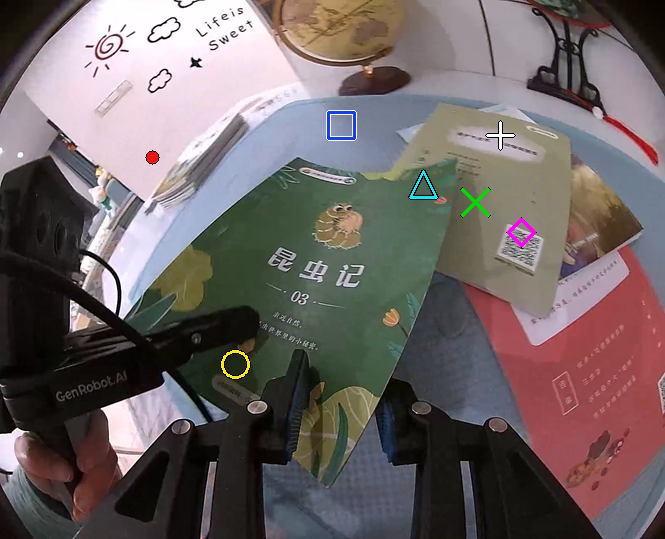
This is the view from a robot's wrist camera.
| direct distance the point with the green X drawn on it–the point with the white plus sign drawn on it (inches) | 4.1 |
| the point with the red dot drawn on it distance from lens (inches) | 41.6 |
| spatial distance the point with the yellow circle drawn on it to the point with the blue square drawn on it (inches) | 12.2 |
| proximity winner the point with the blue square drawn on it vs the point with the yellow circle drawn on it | point with the yellow circle drawn on it |
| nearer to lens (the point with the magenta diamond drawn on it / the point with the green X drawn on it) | point with the magenta diamond drawn on it |
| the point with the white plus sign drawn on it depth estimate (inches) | 6.8 |
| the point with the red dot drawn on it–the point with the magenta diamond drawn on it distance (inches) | 66.0 |
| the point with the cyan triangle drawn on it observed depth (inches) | 6.7 |
